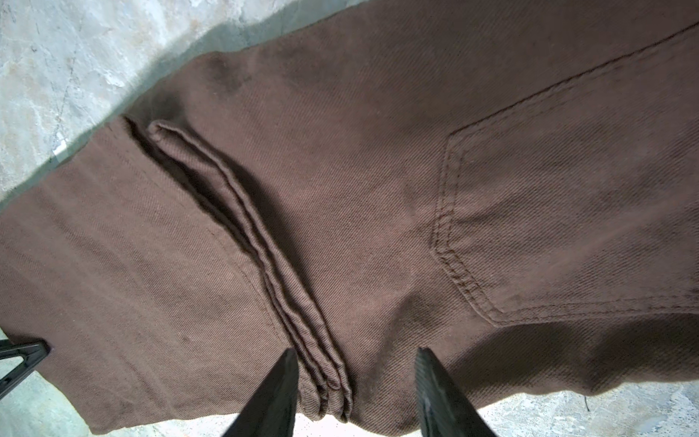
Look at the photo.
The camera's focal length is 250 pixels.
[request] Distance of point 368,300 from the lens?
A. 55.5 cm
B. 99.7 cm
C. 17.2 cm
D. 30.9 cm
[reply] C
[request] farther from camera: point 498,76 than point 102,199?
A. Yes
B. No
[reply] B
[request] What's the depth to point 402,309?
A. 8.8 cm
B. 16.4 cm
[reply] B
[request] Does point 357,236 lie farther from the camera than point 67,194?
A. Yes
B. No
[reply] B
